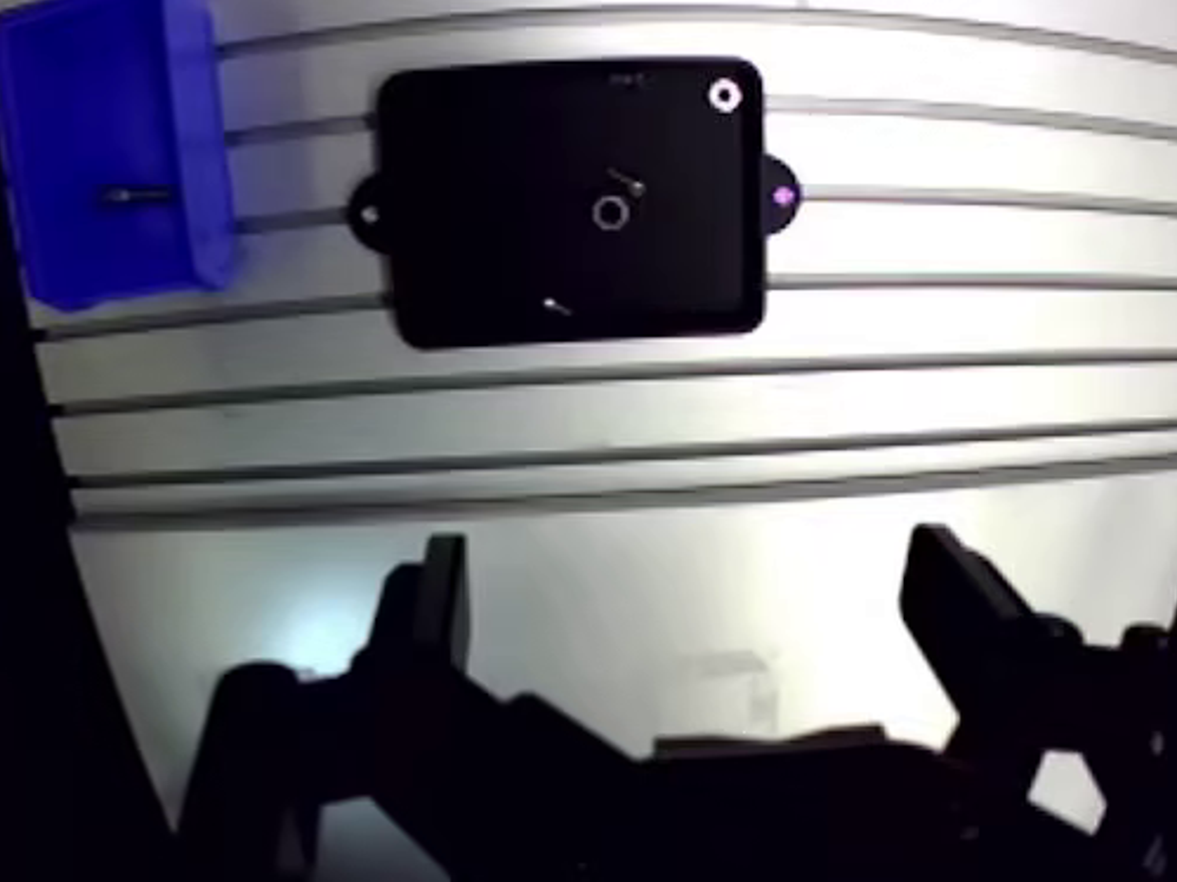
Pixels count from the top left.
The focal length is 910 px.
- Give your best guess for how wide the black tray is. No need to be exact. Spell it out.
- One hundred fifty-one millimetres
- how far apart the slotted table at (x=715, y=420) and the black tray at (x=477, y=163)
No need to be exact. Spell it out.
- Two hundred millimetres
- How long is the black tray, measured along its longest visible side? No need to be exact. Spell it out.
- Two hundred forty-one millimetres
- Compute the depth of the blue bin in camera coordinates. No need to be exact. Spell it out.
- Four hundred forty-eight millimetres
